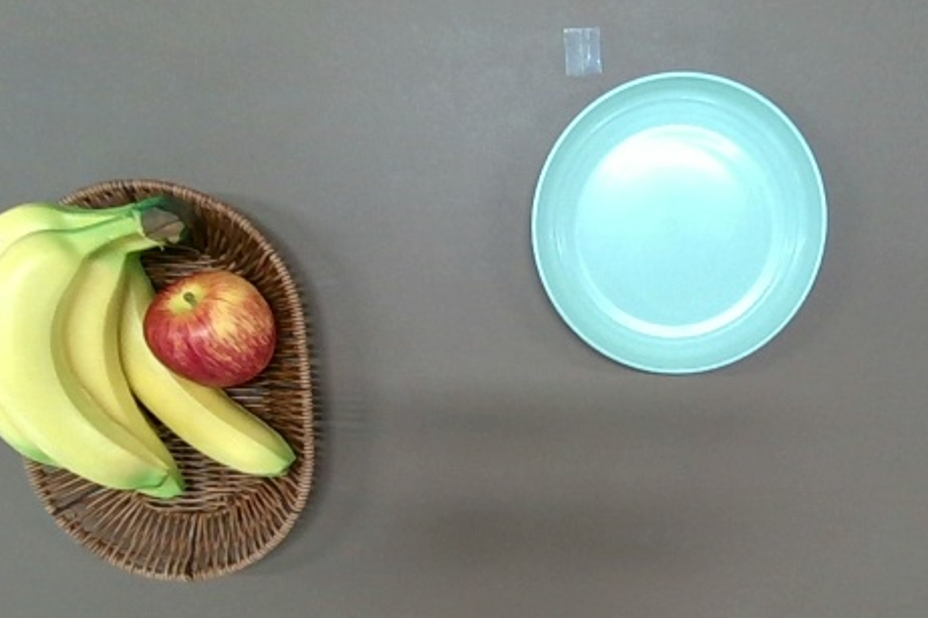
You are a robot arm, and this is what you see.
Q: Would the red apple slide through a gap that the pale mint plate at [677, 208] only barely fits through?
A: yes
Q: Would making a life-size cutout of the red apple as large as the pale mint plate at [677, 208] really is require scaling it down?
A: no
